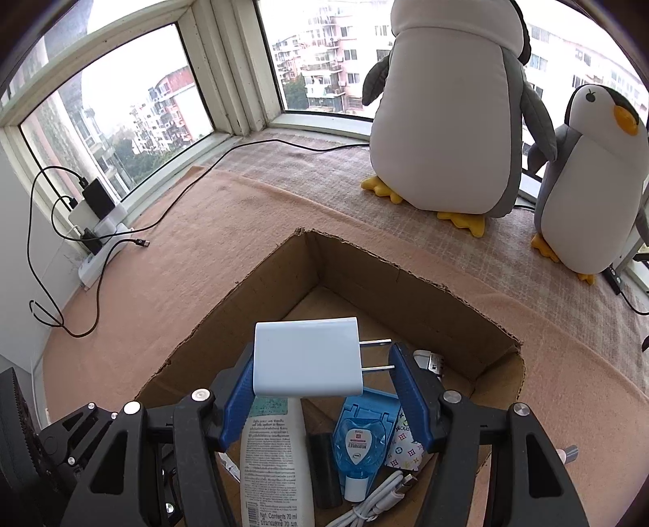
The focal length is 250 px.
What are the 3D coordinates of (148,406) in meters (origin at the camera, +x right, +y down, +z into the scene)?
(-0.122, 0.086, 0.124)

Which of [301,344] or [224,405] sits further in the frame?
[301,344]

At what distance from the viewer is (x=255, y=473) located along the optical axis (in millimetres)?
114

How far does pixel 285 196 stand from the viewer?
0.974 feet

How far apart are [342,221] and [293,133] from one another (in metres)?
0.279

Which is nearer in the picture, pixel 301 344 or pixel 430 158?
pixel 301 344

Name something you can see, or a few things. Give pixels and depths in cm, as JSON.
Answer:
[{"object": "white charger", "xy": [306, 357], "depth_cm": 10.1}, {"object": "open cardboard box", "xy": [406, 292], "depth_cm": 14.8}]

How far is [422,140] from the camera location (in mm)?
195

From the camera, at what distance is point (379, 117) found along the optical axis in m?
0.222

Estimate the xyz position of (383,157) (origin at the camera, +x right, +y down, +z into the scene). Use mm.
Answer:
(62, -133, 242)

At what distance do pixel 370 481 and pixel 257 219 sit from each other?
278 millimetres

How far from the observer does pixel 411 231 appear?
0.797 ft

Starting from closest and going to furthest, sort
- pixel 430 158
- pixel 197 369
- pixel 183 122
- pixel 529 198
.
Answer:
pixel 197 369 < pixel 430 158 < pixel 529 198 < pixel 183 122

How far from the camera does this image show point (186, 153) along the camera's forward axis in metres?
0.419

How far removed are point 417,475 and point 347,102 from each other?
1.659ft

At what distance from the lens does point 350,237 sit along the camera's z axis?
0.245 metres

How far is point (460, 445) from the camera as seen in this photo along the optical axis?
0.052 m

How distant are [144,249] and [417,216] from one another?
37.2cm
